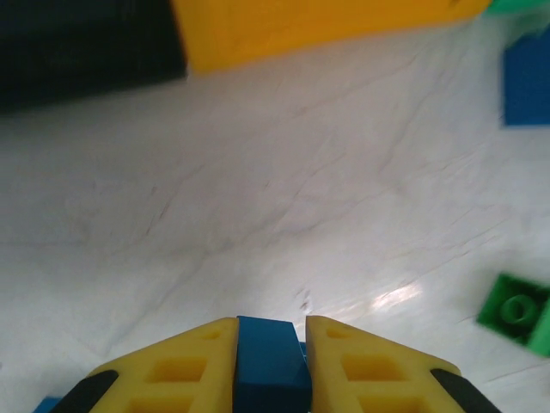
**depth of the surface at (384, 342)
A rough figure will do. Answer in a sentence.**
From the look of it, the surface at (384, 342) is 0.07 m from the camera.

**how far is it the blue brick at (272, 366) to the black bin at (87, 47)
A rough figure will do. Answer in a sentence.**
Between the blue brick at (272, 366) and the black bin at (87, 47), the distance is 0.11 m.

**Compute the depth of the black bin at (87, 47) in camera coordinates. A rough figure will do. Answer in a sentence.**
The estimated depth of the black bin at (87, 47) from the camera is 0.10 m.

